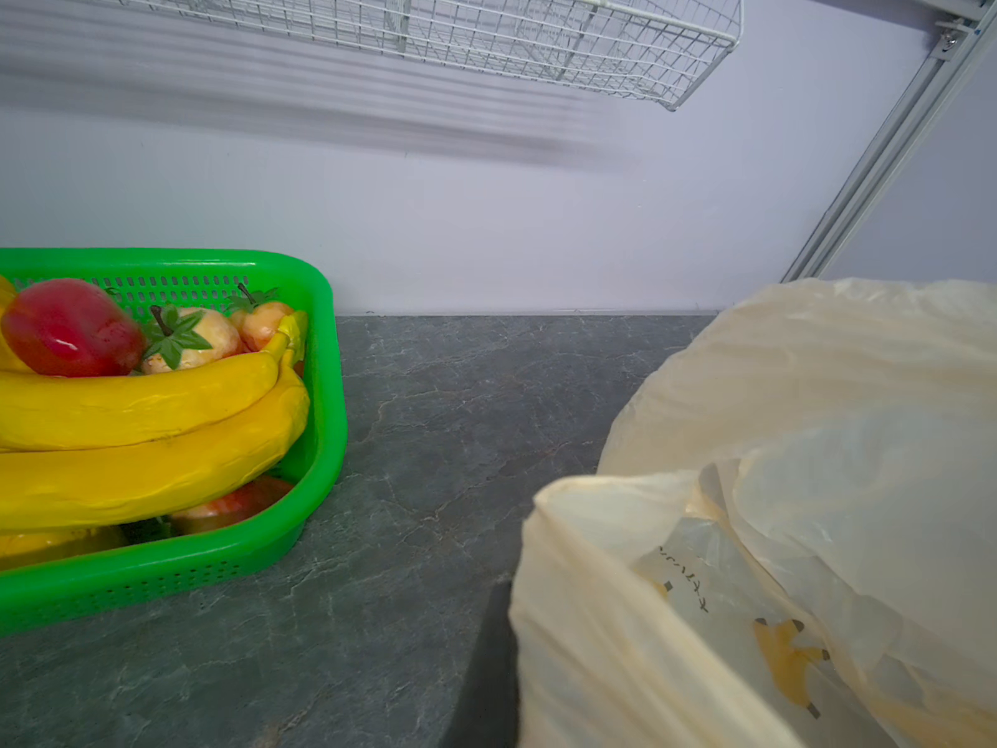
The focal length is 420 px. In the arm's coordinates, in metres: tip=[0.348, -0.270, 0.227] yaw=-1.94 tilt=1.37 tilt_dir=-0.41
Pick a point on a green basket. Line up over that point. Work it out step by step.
Green basket: pixel (81, 575)
Spot straight below the gripper: below the picture
Error right in the picture ≈ -0.163 m
Error up in the picture ≈ 0.050 m
Picture right, in the arm's axes = (cos(yaw), sin(yaw)) = (cos(-1.94), sin(-1.94)) = (-0.361, -0.933)
Picture up, in the arm's axes = (-sin(yaw), cos(yaw)) = (0.933, -0.361)
Move = error right × picture right + error up × picture up = -0.163 × (-0.361, -0.933) + 0.050 × (0.933, -0.361) = (0.105, 0.134) m
New position = tip + move = (0.348, -0.270) + (0.105, 0.134) = (0.453, -0.136) m
Length of the move = √(0.105² + 0.134²) = 0.170 m
Already lined up (within 0.02 m)? 0.170 ≥ 0.02, so no
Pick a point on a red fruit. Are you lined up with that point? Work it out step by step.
Red fruit: pixel (69, 331)
Spot straight below the gripper: below the picture
Error right in the picture ≈ -0.220 m
Error up in the picture ≈ 0.144 m
Picture right, in the arm's axes = (cos(yaw), sin(yaw)) = (cos(-1.94), sin(-1.94)) = (-0.361, -0.933)
Picture up, in the arm's axes = (-sin(yaw), cos(yaw)) = (0.933, -0.361)
Move = error right × picture right + error up × picture up = -0.220 × (-0.361, -0.933) + 0.144 × (0.933, -0.361) = (0.214, 0.153) m
New position = tip + move = (0.348, -0.270) + (0.214, 0.153) = (0.562, -0.117) m
Length of the move = √(0.214² + 0.153²) = 0.263 m
Lined up (within 0.02 m)? 0.263 ≥ 0.02, so no
